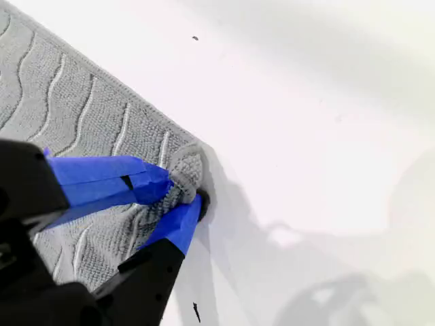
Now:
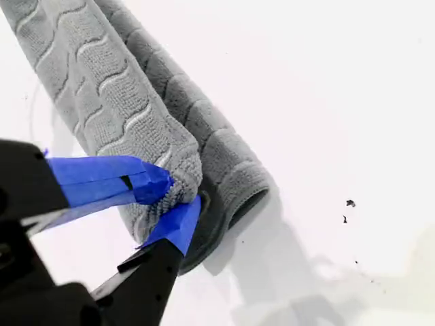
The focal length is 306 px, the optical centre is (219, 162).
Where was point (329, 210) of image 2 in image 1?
out of view
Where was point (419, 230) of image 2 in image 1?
out of view
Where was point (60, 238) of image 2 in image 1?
out of view
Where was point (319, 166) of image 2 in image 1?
out of view
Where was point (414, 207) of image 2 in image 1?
out of view
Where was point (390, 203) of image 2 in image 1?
out of view
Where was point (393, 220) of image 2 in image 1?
out of view
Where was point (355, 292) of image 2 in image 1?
out of view
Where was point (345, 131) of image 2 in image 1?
out of view
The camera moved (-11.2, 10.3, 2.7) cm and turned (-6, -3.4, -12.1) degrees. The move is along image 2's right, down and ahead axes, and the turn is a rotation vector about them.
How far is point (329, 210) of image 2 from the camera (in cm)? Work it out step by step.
Match in image 1: out of view, so can't triangulate
Depth ~ 15.5 cm
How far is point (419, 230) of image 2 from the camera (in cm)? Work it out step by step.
Match in image 1: out of view, so can't triangulate
Depth ~ 13.5 cm
